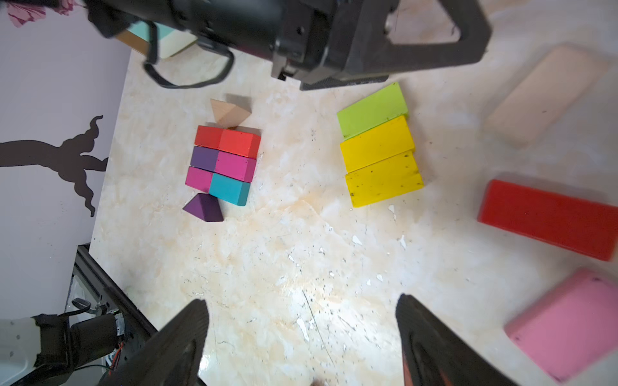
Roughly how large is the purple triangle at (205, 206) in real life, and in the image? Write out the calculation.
True size: about 4.6 cm
Opposite edges: (191, 199), (222, 215)
Size in the image = sqrt((222 - 191)^2 + (215 - 199)^2) = 35 px
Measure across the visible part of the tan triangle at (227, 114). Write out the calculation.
True size: about 3.5 cm
Opposite edges: (224, 128), (231, 103)
Size in the image = sqrt((231 - 224)^2 + (128 - 103)^2) = 26 px
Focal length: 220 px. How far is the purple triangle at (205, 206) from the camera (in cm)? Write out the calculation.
Depth = focal length * true size / size in the image = 220 * 4.6 / 35 = 28.9 cm
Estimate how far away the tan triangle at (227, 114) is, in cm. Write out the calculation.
Depth = focal length * true size / size in the image = 220 * 3.5 / 26 = 29.6 cm
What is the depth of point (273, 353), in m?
0.24
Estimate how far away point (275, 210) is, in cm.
26.3
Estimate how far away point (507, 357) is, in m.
0.15
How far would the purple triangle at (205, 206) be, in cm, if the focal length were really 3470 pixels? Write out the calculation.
Depth = focal length * true size / size in the image = 3470 * 4.6 / 35 = 456.1 cm
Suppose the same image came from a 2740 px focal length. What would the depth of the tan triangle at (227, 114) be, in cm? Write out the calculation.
Depth = focal length * true size / size in the image = 2740 * 3.5 / 26 = 368.8 cm
